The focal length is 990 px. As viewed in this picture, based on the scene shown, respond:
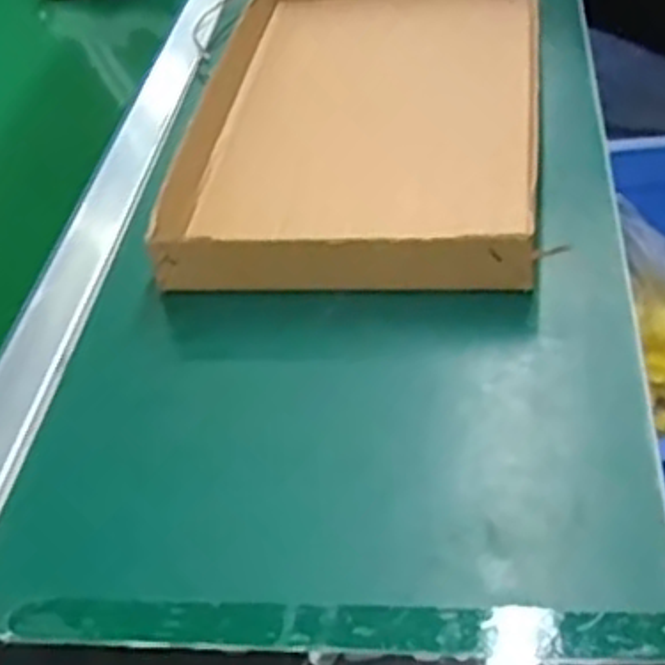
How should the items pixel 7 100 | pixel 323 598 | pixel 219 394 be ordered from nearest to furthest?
pixel 323 598
pixel 219 394
pixel 7 100

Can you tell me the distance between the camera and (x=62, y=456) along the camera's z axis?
0.57 m

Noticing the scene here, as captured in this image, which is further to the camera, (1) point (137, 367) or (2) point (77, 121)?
(2) point (77, 121)

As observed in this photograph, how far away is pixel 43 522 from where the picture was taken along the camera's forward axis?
541mm

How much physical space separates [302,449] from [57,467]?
142mm

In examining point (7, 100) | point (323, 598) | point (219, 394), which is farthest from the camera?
point (7, 100)

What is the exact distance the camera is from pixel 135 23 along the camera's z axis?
109.7cm

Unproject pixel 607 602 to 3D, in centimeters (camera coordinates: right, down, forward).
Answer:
(12.5, 12.3, 45.6)

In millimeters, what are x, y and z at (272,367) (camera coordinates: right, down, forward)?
(-36, 21, 591)

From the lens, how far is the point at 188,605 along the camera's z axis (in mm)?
481

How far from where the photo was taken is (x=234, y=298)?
2.096 ft

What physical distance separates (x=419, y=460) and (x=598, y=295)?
0.16 meters

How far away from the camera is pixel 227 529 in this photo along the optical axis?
20.28 inches

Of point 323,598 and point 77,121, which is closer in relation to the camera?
point 323,598

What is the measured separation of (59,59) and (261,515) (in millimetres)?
756

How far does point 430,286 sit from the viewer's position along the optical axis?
0.61 meters

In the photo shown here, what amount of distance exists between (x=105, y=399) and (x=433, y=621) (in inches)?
9.79

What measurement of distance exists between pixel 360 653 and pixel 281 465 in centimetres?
12.3

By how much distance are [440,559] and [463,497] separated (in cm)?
3.8

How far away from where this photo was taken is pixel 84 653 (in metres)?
0.47

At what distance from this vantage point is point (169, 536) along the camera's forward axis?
1.697 ft

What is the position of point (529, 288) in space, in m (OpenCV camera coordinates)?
(0.121, -0.027, 0.606)

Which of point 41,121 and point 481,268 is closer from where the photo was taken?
point 481,268
